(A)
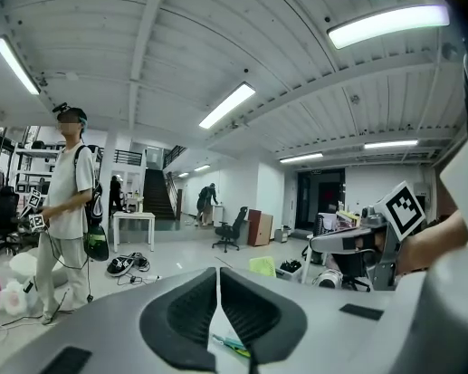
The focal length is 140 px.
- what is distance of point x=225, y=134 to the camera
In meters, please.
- Point x=225, y=134 has a depth from the camera of 3.10 metres.
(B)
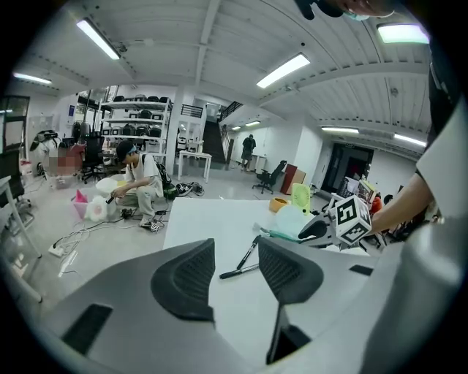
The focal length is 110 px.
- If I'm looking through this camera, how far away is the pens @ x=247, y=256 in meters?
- From where the picture was taken, the pens @ x=247, y=256 are about 0.24 metres away.
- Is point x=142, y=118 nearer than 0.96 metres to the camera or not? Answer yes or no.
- no
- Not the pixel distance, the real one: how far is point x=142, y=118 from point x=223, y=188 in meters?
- The vector from point x=142, y=118 to point x=223, y=188 has a length of 2.64 metres.
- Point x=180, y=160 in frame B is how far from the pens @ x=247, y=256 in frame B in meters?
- distance from the pens @ x=247, y=256 in frame B to point x=180, y=160 in frame B is roughly 2.72 metres
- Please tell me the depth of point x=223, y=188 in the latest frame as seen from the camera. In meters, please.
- The z-distance from the camera to point x=223, y=188 in the latest frame is 2.80 metres.
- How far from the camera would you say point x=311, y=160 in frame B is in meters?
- Point x=311, y=160 in frame B appears at a camera distance of 3.54 metres.
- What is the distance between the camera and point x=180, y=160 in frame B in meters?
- Along the camera's viewing axis, point x=180, y=160 in frame B is 2.48 metres out.
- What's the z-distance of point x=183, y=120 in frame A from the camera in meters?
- From the lens, point x=183, y=120 in frame A is about 2.73 metres away.
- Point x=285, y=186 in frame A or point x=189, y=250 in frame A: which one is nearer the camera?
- Between point x=285, y=186 in frame A and point x=189, y=250 in frame A, the one closer to the camera is point x=189, y=250 in frame A.
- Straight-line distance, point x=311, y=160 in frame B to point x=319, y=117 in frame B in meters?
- Point x=311, y=160 in frame B and point x=319, y=117 in frame B sit about 1.57 metres from each other.
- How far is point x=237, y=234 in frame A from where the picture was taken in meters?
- The picture puts point x=237, y=234 in frame A at a depth of 3.21 metres.
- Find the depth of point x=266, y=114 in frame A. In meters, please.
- Looking through the camera, point x=266, y=114 in frame A is about 2.24 metres away.
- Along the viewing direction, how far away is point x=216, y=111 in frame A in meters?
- The distance between the lens and point x=216, y=111 in frame A is 1.91 metres.
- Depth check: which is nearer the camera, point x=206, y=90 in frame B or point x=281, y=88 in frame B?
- Point x=206, y=90 in frame B and point x=281, y=88 in frame B differ in depth, and the closer of them is point x=281, y=88 in frame B.
